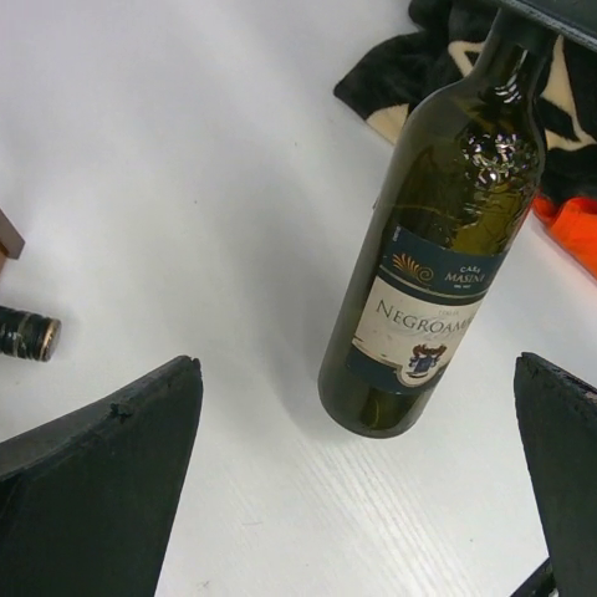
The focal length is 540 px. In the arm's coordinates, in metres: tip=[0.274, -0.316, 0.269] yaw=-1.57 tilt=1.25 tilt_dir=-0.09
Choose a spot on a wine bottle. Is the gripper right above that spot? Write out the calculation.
Wine bottle: pixel (462, 180)
Going straight down, the gripper lands at: (263, 447)
Gap right in the image ≈ 0.062 m
Gap up in the image ≈ 0.099 m
Image right, in the arm's axes = (cos(yaw), sin(yaw)) = (cos(-1.57), sin(-1.57)) = (0.001, -1.000)
Image up, in the arm's axes = (-sin(yaw), cos(yaw)) = (1.000, 0.001)
Move = gap right × image right + gap up × image up = 0.062 × (0.001, -1.000) + 0.099 × (1.000, 0.001) = (0.099, -0.062) m
Goal = tip + move = (0.274, -0.316) + (0.099, -0.062) = (0.373, -0.378) m
Length of the move = √(0.099² + (-0.062)²) = 0.117 m
Lined up (within 0.02 m)? 0.117 ≥ 0.02, so no
